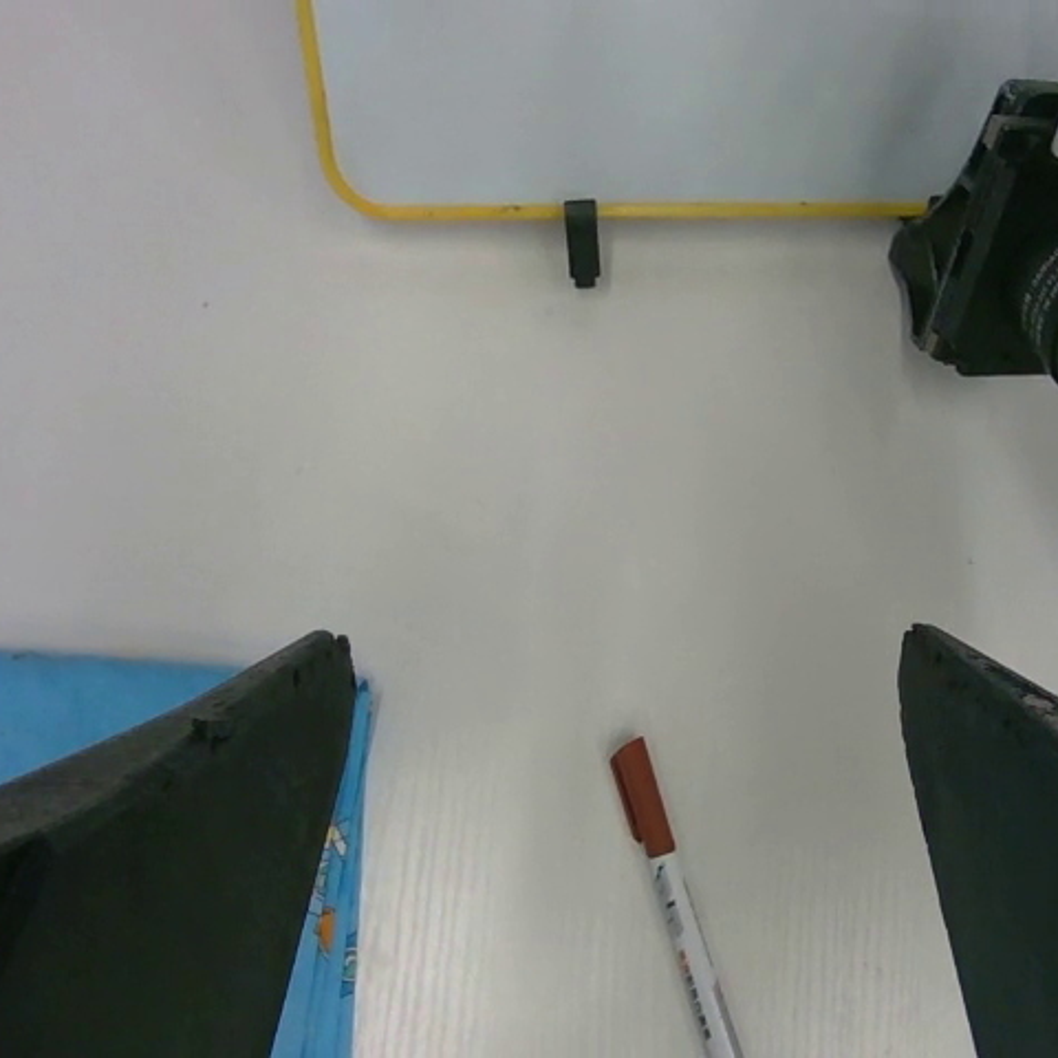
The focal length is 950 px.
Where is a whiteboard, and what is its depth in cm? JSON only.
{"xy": [679, 109], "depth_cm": 37.6}
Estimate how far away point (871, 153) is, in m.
0.391
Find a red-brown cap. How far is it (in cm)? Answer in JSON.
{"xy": [649, 821], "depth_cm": 34.1}
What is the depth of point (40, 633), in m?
0.354
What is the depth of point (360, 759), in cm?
34.5
